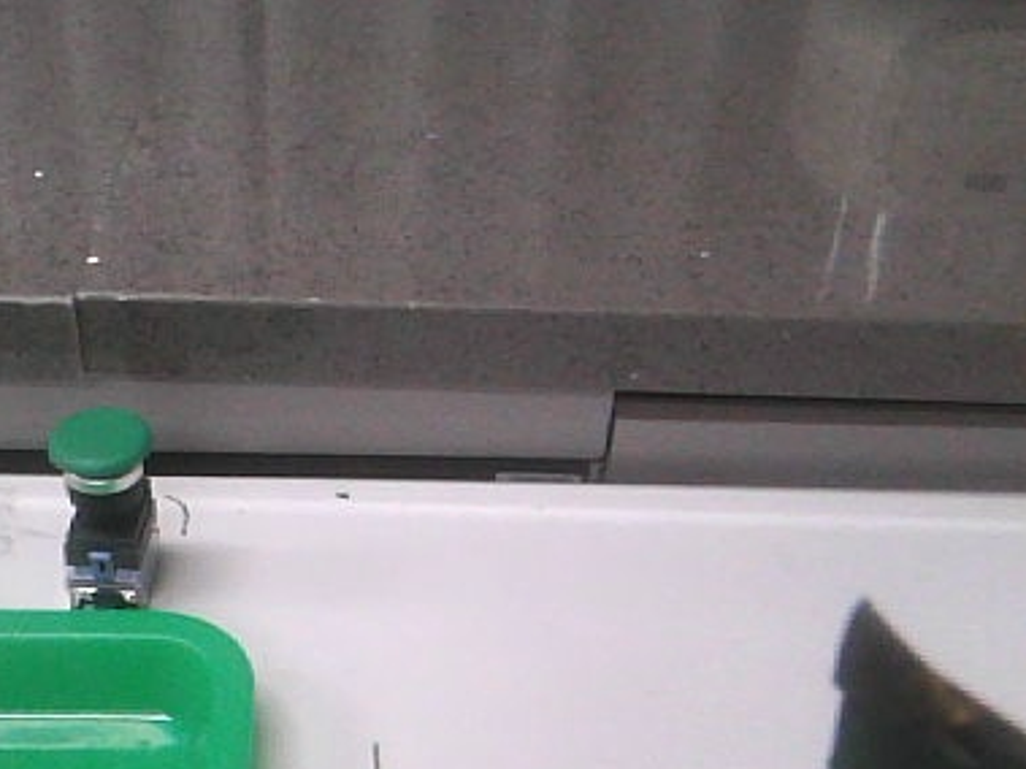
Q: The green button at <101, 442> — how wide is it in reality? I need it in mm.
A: I'd estimate 36 millimetres.
